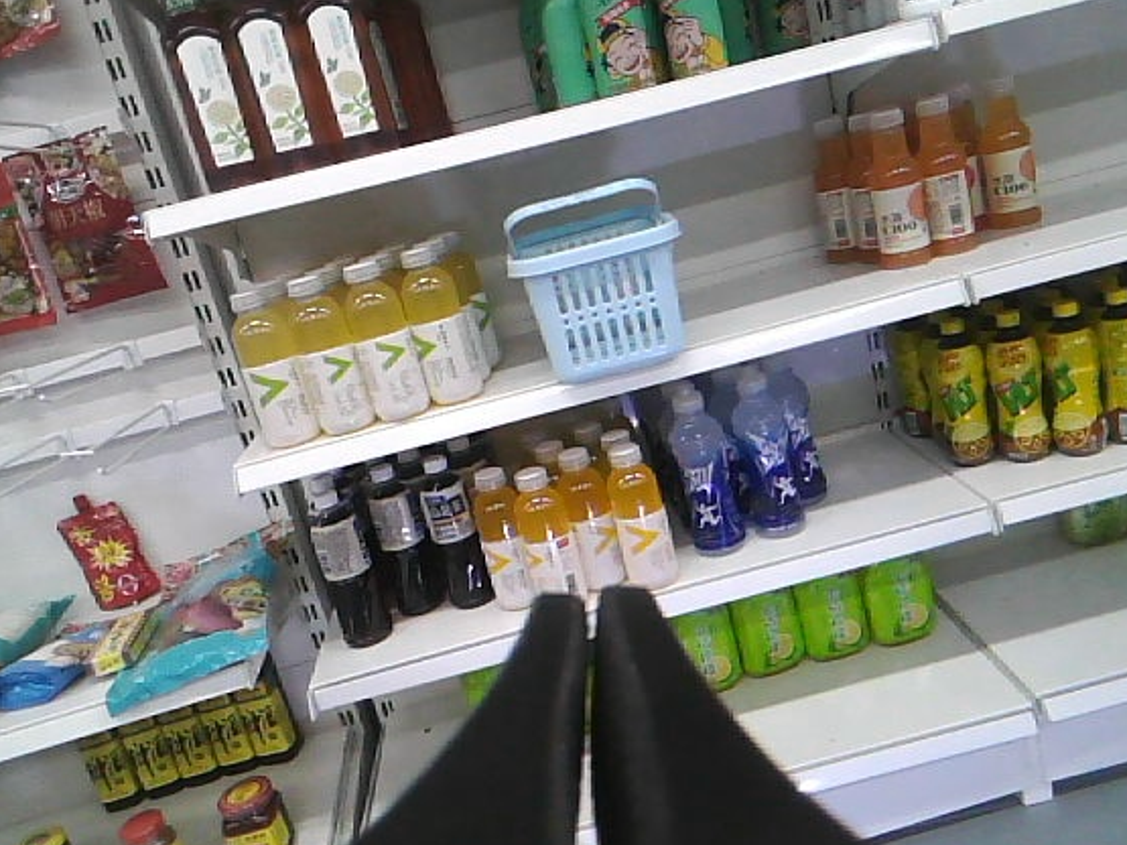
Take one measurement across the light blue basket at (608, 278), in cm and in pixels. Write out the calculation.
Real span ≈ 16.0 cm
Edge pixels: (530, 300), (672, 262)
Apparent span = √((672 − 530)² + (300 − 262)²) = 147 px
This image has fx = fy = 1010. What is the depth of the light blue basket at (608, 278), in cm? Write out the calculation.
Distance = focal length × real span ÷ apparent span = 1010 × 16.0 ÷ 147 = 109.9 cm
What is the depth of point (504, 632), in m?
1.257
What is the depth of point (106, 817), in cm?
153.0
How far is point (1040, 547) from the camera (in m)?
1.615
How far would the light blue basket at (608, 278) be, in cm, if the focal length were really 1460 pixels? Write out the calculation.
Distance = focal length × real span ÷ apparent span = 1460 × 16.0 ÷ 147 = 158.9 cm
